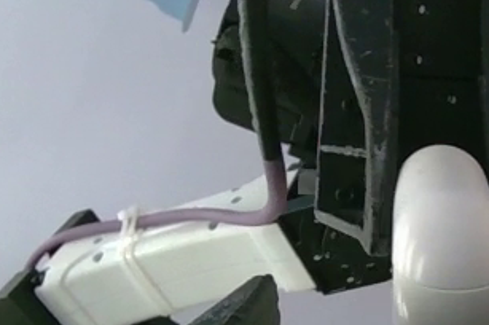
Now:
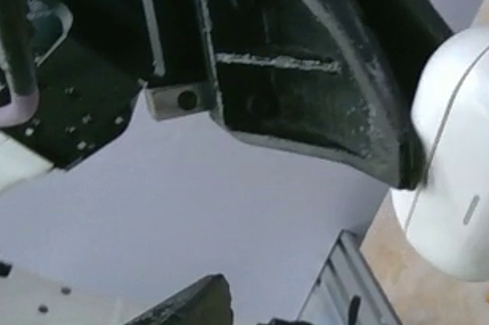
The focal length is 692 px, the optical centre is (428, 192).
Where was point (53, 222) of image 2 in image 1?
out of view
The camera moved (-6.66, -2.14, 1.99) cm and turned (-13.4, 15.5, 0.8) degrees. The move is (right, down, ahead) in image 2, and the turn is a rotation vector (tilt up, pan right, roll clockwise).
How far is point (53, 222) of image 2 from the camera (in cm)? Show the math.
Same point in image 1: out of view, so can't triangulate
Depth by eye ≈ 74.5 cm
